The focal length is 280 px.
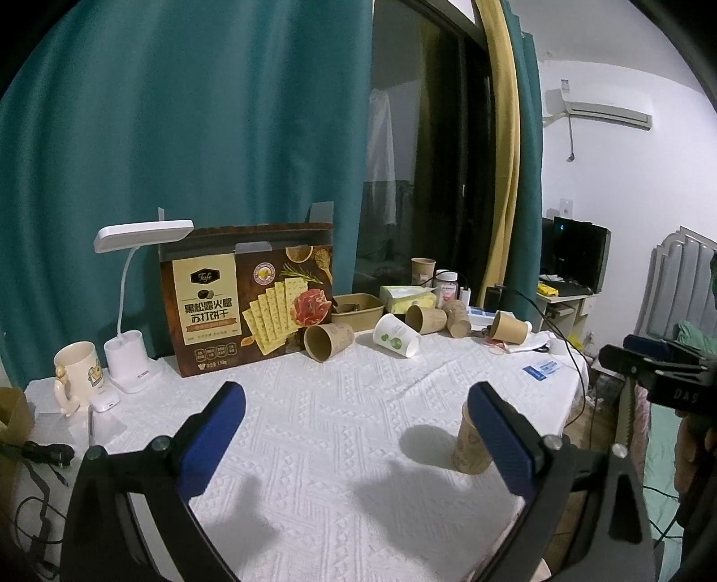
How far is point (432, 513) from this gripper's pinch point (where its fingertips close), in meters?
0.231

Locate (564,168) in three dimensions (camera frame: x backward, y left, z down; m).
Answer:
(-1.504, -1.652, -1.076)

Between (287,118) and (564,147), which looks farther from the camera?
(564,147)

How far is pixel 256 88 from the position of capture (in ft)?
1.401

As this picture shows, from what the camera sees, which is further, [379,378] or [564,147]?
[564,147]

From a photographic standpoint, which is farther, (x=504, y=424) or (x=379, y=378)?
(x=379, y=378)

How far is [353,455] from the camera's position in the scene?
31.4cm

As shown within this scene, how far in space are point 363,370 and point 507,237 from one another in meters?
0.963

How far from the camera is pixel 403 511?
0.232 metres

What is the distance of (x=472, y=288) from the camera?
118.6 cm

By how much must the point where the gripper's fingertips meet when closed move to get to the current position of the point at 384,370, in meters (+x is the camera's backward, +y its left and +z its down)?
(-0.378, -0.056, 0.089)

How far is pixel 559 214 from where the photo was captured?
1600 mm

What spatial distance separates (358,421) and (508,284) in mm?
1069

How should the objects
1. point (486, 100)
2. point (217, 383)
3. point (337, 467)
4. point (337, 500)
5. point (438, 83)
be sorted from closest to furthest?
1. point (337, 500)
2. point (337, 467)
3. point (217, 383)
4. point (486, 100)
5. point (438, 83)

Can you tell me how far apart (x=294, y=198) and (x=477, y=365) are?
1.763 ft

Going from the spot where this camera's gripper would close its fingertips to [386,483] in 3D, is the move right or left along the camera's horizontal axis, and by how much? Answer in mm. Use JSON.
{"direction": "right", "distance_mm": 36}

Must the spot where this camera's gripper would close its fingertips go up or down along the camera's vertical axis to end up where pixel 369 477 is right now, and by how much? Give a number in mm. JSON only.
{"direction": "down", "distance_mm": 170}

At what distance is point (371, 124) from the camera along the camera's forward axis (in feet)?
4.670

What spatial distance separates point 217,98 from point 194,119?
64 mm

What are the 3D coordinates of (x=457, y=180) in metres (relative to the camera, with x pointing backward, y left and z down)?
(-1.157, -0.489, -0.590)

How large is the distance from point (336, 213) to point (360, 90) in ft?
1.003

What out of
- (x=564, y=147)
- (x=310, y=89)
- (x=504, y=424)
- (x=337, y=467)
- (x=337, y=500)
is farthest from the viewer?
(x=564, y=147)

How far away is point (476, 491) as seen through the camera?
247 millimetres

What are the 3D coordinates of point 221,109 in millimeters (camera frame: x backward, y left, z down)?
(-402, 268, -390)

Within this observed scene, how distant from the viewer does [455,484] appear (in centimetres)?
26.2

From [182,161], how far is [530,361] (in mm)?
842

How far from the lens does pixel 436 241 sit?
1.325 metres
